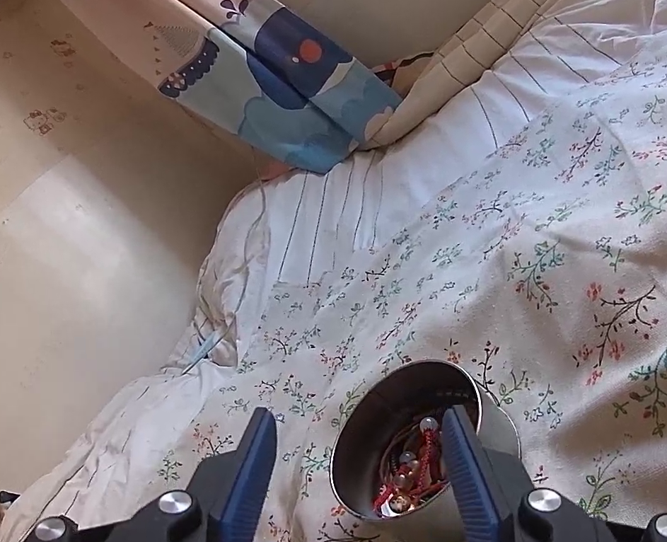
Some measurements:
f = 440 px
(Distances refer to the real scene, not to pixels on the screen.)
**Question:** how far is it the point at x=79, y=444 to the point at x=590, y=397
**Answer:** 0.747 m.

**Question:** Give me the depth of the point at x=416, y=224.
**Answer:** 0.530 m.

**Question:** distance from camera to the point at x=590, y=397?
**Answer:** 0.171 m.

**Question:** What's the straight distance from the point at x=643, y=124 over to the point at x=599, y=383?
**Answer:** 0.209 m.

